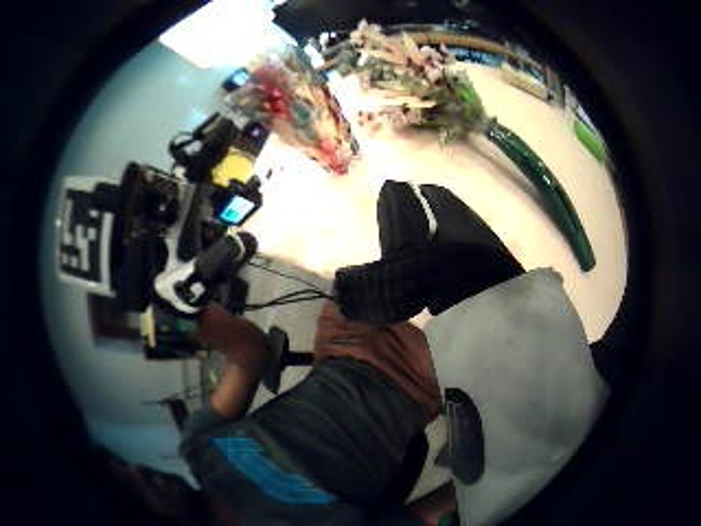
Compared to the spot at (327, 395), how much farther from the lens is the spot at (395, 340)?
The spot at (395, 340) is farther by 8.3 centimeters.
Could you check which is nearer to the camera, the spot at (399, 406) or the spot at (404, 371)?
Pretty sure it's the spot at (399, 406).
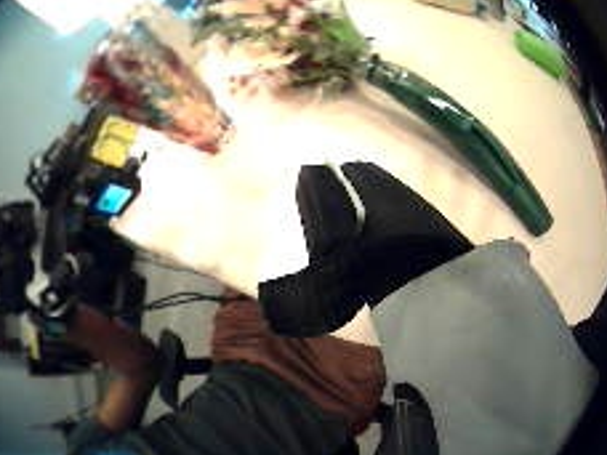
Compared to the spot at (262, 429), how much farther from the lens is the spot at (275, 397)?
The spot at (275, 397) is farther by 4.9 centimeters.
